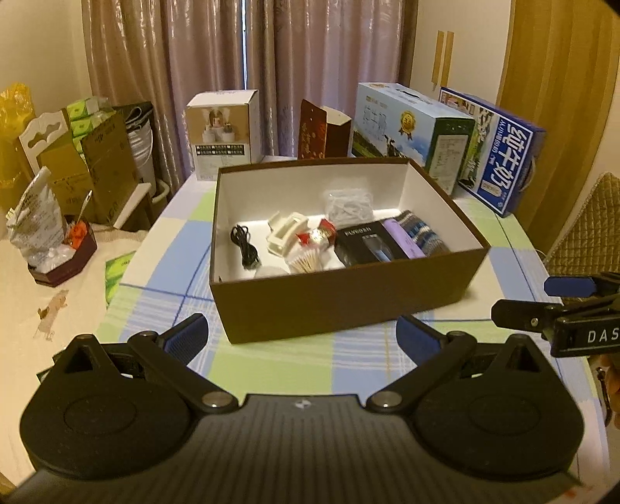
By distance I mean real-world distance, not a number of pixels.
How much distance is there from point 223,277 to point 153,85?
4.727 feet

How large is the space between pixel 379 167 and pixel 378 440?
1.620ft

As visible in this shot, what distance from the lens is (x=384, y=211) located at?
553 millimetres

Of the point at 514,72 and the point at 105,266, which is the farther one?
the point at 105,266

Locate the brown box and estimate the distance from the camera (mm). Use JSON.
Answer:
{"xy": [348, 298], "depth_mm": 319}

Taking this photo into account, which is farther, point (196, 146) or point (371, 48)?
point (371, 48)

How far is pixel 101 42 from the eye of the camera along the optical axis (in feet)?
3.51

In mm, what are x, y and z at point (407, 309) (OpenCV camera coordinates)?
(143, 85, 367)

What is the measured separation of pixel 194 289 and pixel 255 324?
141 millimetres

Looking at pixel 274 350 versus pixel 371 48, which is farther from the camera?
pixel 371 48

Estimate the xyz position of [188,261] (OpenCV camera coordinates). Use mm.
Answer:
(-187, 25, 449)

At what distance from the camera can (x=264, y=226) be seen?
51.1 cm

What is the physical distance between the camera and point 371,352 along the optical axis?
0.34 m

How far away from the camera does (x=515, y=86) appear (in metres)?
0.50

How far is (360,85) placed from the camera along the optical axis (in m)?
0.61

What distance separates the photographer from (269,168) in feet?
1.50

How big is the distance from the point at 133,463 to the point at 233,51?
4.973 feet

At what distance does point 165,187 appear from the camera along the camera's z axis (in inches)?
61.57
